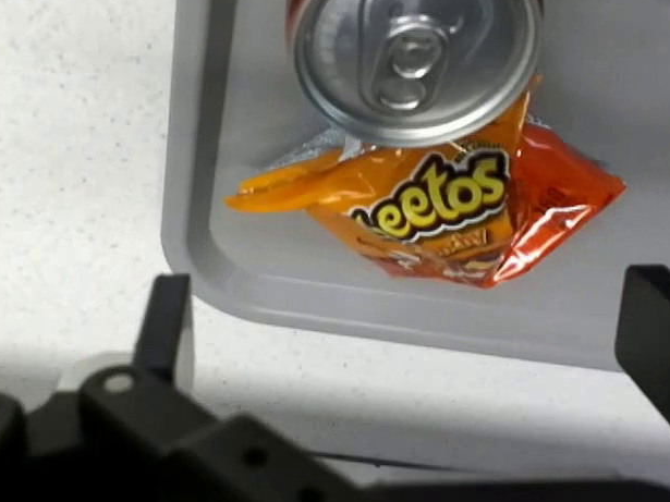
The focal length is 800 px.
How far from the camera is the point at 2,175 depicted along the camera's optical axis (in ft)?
1.128

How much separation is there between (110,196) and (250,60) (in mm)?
102

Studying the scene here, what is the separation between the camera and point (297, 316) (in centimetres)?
39.3

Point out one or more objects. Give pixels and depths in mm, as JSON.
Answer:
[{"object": "orange snack packet", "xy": [445, 205], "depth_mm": 271}]

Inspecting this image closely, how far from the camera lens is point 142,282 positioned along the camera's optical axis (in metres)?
0.399

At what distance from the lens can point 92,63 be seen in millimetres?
300

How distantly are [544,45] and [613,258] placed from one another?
4.92 inches

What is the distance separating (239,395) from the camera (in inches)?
18.71

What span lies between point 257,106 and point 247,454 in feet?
0.776

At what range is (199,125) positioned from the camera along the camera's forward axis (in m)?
0.305

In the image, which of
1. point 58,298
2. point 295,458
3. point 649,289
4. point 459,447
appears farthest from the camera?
point 459,447

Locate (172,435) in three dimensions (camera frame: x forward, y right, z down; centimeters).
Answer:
(10.0, -2.1, 2.3)

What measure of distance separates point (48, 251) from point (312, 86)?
0.245 meters

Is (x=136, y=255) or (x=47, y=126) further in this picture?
(x=136, y=255)

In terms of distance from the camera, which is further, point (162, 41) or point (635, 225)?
point (635, 225)

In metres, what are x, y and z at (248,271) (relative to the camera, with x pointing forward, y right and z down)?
(0.386, -0.043, 0.010)

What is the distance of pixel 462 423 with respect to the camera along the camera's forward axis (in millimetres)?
495

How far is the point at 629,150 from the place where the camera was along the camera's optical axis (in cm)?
33.1
